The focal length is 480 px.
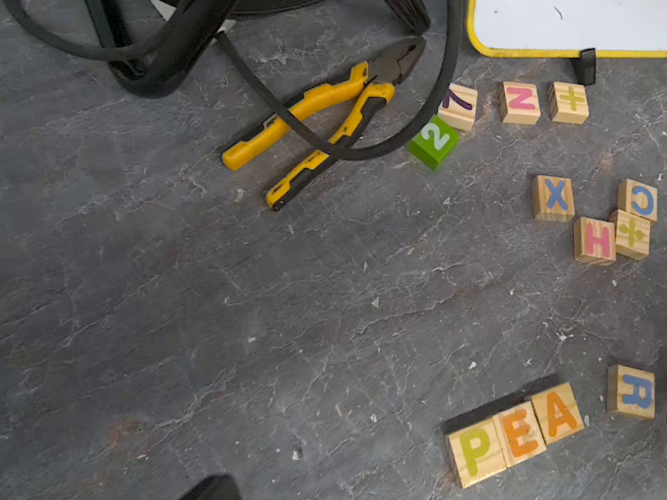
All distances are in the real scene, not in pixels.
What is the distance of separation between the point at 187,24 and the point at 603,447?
1.154 ft

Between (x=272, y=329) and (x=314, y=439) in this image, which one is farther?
(x=272, y=329)

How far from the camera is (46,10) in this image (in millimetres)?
381

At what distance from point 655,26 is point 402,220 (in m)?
0.285

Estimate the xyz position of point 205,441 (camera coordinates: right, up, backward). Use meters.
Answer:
(-0.065, -0.098, -0.296)

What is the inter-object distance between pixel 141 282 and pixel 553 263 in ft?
0.889

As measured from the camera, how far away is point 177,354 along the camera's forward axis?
31.1 cm

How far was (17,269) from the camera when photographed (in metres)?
0.325

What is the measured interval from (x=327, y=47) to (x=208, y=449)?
0.894 feet

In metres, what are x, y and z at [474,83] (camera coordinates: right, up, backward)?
(0.117, 0.131, -0.381)

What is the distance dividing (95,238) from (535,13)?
0.335m

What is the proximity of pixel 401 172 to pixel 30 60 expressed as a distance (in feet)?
0.797

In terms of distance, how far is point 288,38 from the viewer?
385 millimetres

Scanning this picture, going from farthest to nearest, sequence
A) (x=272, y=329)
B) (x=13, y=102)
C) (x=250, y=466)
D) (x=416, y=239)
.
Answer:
(x=13, y=102), (x=416, y=239), (x=272, y=329), (x=250, y=466)

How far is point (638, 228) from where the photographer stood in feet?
1.074

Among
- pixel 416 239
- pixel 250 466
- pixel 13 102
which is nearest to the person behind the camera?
pixel 250 466

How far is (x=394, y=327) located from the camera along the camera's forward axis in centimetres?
31.7

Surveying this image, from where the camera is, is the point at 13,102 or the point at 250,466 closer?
the point at 250,466

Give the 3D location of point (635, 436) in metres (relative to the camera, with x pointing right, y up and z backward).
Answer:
(0.208, -0.124, -0.293)

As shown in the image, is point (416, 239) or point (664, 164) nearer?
point (416, 239)

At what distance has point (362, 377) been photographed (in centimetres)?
30.6

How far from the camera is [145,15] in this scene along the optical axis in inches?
15.02

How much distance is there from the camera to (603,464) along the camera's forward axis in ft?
0.944
